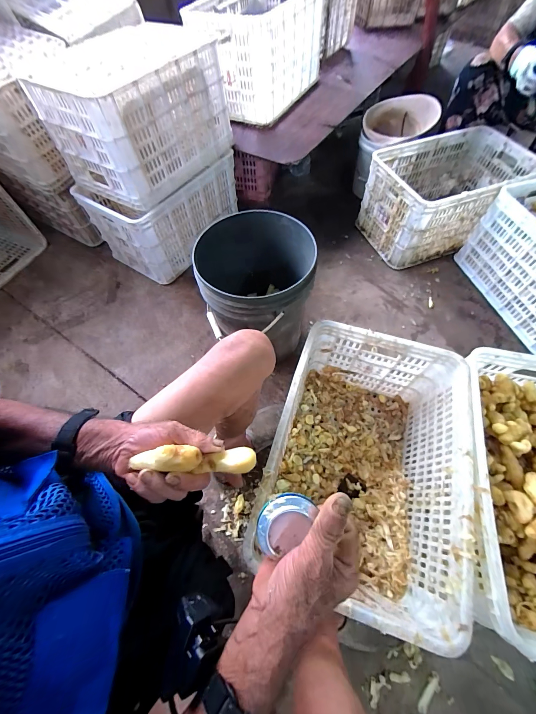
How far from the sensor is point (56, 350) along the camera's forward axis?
1.001 metres

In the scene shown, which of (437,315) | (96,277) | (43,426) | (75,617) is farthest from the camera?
(96,277)

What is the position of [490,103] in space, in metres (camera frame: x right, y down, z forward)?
(0.859, -0.979, 1.056)

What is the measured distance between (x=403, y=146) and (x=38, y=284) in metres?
1.647

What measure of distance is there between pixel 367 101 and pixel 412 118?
0.612 metres

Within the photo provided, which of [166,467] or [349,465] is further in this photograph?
[349,465]

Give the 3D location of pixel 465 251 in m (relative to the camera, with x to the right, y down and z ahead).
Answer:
(0.796, -0.426, 1.103)

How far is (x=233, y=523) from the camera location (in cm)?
71.3

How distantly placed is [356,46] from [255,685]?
2443 mm

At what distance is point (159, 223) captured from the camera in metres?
0.954

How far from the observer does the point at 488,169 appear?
1.141 metres

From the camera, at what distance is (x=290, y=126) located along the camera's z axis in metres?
1.140

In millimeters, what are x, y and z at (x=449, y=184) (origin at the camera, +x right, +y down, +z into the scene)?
(858, -814, 1294)

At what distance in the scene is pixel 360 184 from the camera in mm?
1314

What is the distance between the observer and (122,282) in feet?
3.762

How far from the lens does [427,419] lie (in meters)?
0.697

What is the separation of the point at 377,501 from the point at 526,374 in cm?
48.4

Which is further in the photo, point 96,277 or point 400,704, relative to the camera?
point 96,277

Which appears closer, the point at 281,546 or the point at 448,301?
the point at 281,546

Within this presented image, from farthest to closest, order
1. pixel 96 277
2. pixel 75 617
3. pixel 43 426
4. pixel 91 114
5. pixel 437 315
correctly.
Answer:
pixel 96 277 > pixel 437 315 > pixel 91 114 > pixel 43 426 > pixel 75 617

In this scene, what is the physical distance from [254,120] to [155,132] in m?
0.566

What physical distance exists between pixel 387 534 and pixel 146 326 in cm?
99.8

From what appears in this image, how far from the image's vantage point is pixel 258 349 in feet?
1.396
